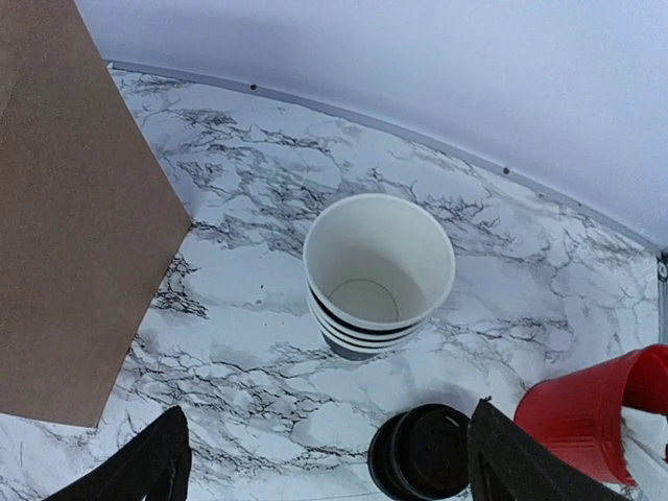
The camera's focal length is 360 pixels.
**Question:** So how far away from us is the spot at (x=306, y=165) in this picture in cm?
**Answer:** Approx. 44.4cm.

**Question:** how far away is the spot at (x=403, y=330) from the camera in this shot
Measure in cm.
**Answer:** Approx. 21.2cm.

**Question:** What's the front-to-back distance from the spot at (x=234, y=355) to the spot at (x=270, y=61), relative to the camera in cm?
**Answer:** Approx. 15.3cm.

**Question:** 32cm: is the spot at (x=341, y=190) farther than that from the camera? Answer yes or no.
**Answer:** Yes.

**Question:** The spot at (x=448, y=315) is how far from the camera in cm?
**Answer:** Approx. 35.7cm.

